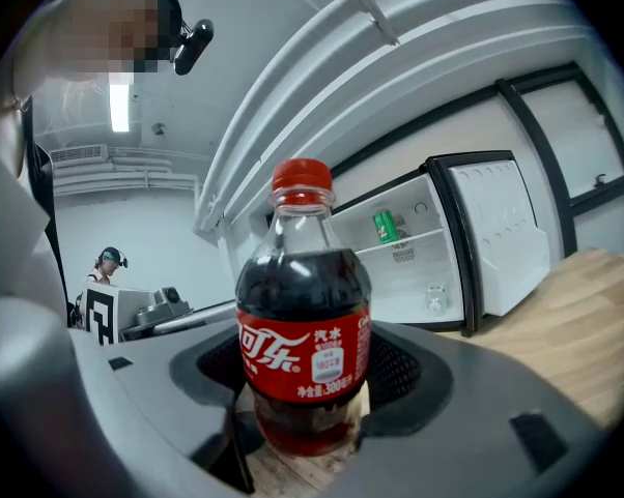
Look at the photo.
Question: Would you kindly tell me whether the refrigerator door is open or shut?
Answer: The refrigerator door is open.

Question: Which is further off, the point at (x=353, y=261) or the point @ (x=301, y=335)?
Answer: The point at (x=353, y=261)

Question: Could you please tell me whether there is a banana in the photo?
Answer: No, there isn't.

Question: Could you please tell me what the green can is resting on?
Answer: A shelf inside the refrigerator.

